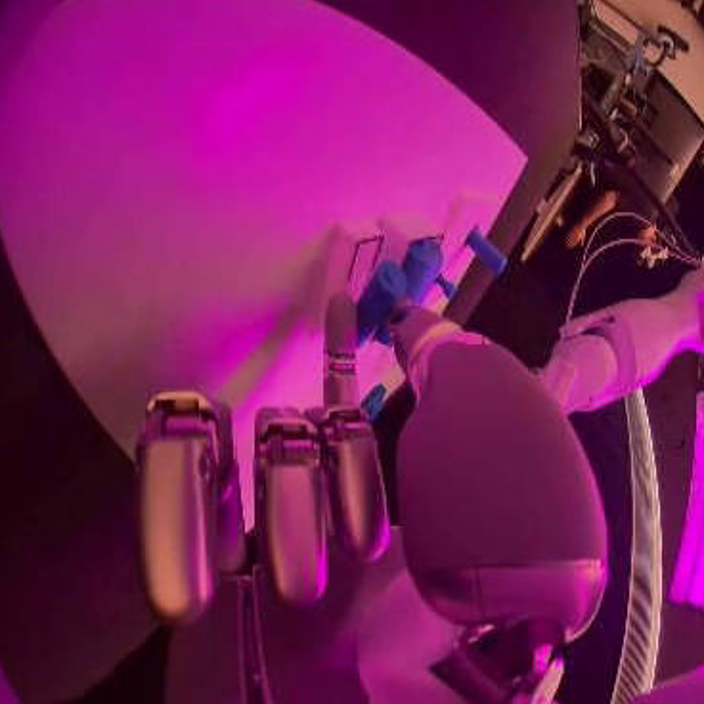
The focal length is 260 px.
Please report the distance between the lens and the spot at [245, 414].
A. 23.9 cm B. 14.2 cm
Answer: B
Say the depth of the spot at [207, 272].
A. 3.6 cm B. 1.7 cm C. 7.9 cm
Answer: C
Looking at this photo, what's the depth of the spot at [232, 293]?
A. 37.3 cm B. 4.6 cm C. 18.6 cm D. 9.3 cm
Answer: D
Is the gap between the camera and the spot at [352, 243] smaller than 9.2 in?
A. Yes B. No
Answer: A
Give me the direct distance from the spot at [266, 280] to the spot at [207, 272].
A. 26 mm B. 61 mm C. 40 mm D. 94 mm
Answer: A
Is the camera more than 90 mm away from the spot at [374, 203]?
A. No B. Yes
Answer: B
